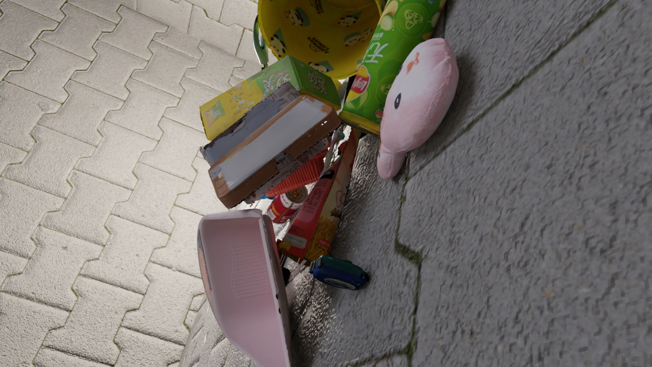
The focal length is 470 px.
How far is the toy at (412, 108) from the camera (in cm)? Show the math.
Endpoints: (447, 42), (380, 177)
Physical size ≈ 15.9 cm
Apparent size = √((447 − 380)² + (177 − 42)²) = 151 px
Distance from the camera = focal length × physical size ÷ apparent size = 470 × 15.9 ÷ 151 = 49.5 cm
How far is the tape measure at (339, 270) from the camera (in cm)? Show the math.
Endpoints: (310, 266), (369, 281)
Physical size ≈ 6.4 cm
Apparent size = √((369 − 310)² + (281 − 266)²) = 61 px
Distance from the camera = focal length × physical size ÷ apparent size = 470 × 6.4 ÷ 61 = 49.3 cm
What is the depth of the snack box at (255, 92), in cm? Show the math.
Endpoints: (199, 111), (332, 79)
Physical size ≈ 25.0 cm
Apparent size = √((332 − 199)² + (111 − 79)²) = 137 px
Distance from the camera = focal length × physical size ÷ apparent size = 470 × 25.0 ÷ 137 = 85.8 cm
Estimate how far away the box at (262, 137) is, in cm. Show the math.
Endpoints: (217, 197), (334, 109)
Physical size ≈ 21.2 cm
Apparent size = √((334 − 217)² + (197 − 109)²) = 146 px
Distance from the camera = focal length × physical size ÷ apparent size = 470 × 21.2 ÷ 146 = 68.2 cm
